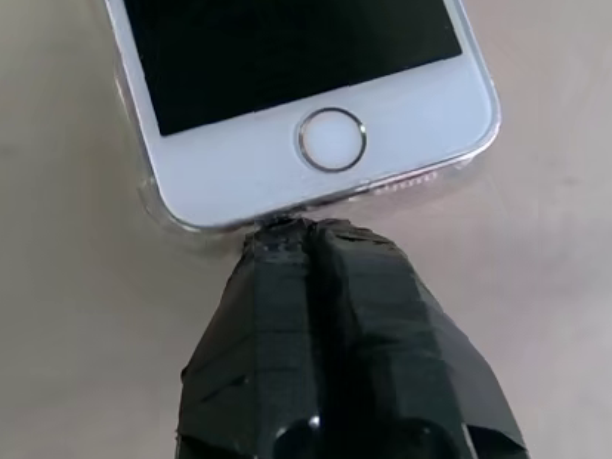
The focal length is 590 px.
Find the true width of the home button seen at x=333, y=139.

0.4 in.

Tell me the distance between the camera and the home button seen at x=333, y=139.
(A) 3.9 in (B) 0.8 in (C) 1.8 in

A

